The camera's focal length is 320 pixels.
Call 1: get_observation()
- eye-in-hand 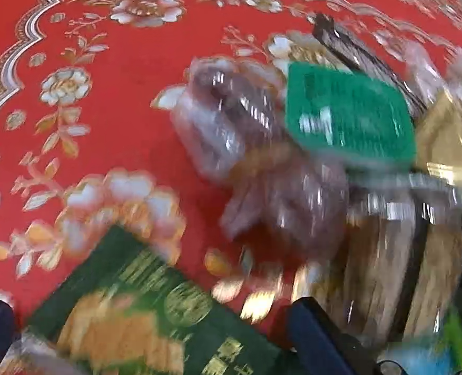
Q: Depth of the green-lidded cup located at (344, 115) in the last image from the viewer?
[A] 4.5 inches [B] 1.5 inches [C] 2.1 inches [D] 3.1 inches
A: [A]
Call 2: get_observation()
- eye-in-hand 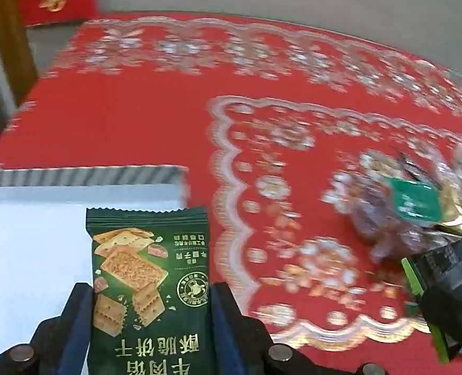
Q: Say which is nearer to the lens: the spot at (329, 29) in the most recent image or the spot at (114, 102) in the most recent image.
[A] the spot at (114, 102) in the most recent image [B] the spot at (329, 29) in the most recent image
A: [A]
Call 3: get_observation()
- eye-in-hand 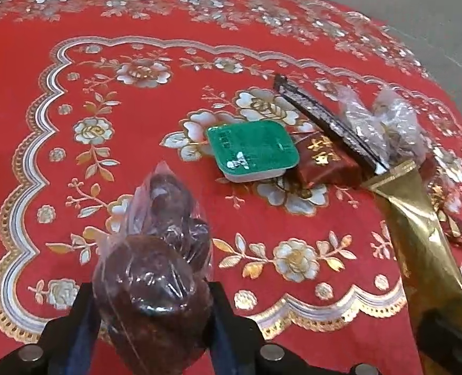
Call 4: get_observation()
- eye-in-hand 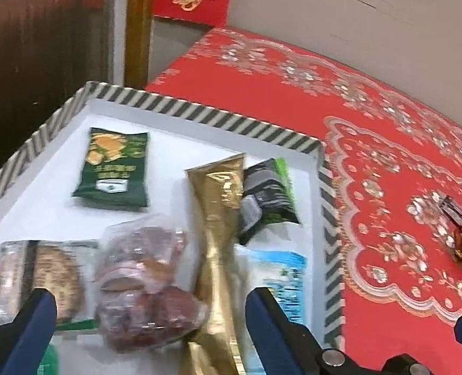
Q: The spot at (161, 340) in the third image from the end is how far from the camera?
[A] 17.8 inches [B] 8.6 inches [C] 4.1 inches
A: [C]
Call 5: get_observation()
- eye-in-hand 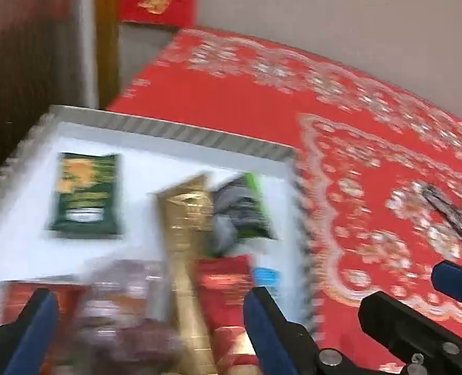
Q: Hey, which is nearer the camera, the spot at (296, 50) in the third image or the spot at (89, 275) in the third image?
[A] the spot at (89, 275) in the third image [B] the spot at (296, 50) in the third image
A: [A]
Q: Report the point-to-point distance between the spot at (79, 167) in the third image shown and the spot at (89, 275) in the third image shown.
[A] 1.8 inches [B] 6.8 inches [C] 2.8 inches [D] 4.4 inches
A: [C]
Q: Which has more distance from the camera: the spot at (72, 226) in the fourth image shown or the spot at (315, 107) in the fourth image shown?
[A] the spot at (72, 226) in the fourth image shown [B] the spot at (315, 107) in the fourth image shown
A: [B]
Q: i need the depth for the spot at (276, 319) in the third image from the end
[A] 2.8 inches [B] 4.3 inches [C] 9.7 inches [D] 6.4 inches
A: [D]
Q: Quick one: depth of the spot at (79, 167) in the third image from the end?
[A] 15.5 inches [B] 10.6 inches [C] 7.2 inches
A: [C]
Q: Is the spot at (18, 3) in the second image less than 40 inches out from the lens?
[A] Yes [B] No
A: [A]
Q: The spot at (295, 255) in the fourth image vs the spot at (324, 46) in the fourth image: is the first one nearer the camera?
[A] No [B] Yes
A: [B]
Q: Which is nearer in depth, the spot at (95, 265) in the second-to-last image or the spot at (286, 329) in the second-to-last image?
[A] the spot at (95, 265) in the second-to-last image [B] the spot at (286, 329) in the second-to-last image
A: [B]
